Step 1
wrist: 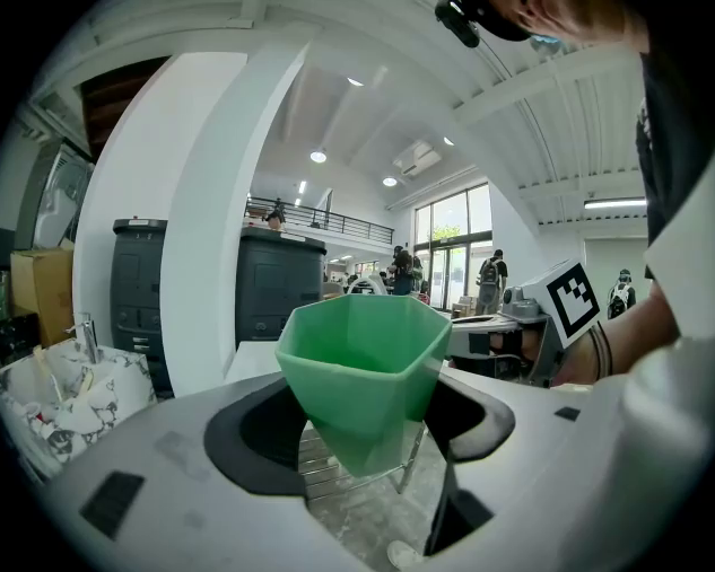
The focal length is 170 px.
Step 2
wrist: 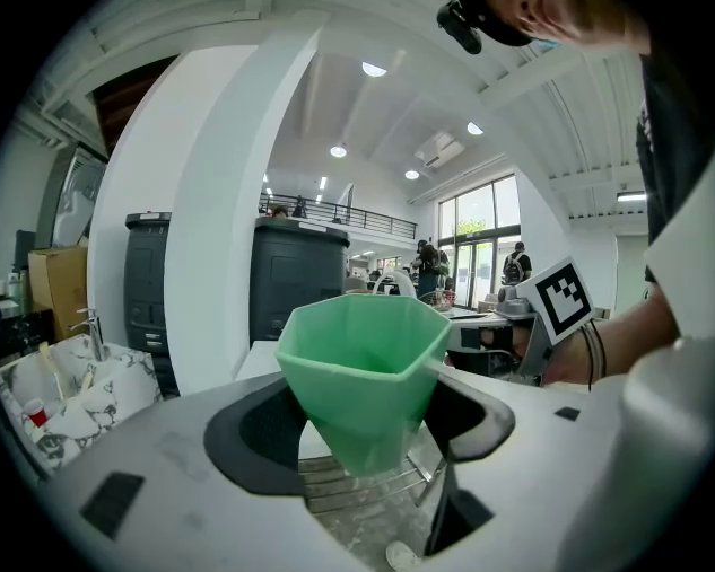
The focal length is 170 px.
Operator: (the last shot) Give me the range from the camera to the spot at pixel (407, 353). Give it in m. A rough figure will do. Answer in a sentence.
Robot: The z-distance from the camera to the spot at pixel (407, 353) is 0.1 m.
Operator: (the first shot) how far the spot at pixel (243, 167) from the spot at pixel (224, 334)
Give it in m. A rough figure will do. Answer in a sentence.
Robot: The segment joining the spot at pixel (243, 167) and the spot at pixel (224, 334) has a length of 0.6 m.
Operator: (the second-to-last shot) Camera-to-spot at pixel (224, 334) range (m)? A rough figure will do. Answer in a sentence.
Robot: The distance between the camera and the spot at pixel (224, 334) comes out to 0.5 m.
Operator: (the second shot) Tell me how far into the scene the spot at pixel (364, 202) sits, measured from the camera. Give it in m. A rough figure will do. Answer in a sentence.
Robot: The distance between the lens and the spot at pixel (364, 202) is 5.9 m.
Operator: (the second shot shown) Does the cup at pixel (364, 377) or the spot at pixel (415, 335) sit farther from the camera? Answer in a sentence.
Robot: Of the cup at pixel (364, 377) and the spot at pixel (415, 335), the one sitting further away is the spot at pixel (415, 335).
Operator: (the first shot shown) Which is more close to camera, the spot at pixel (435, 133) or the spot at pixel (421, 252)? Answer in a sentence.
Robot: Of the two, the spot at pixel (435, 133) and the spot at pixel (421, 252), the one nearest the camera is the spot at pixel (435, 133).
